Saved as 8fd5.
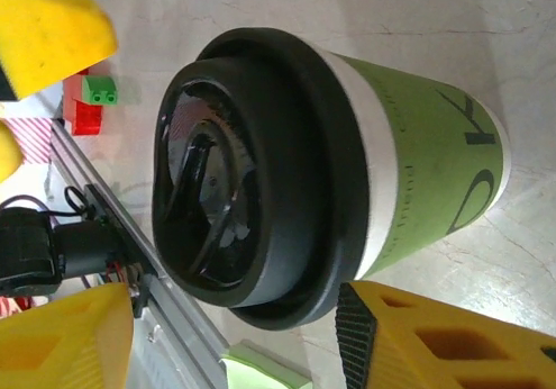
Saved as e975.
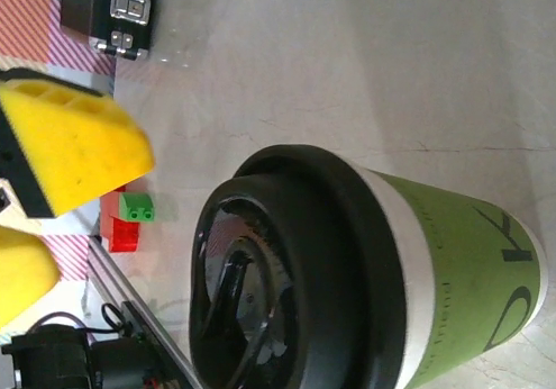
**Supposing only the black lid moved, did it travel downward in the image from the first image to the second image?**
Yes

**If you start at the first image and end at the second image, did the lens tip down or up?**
Up

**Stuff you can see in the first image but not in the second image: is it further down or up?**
Down

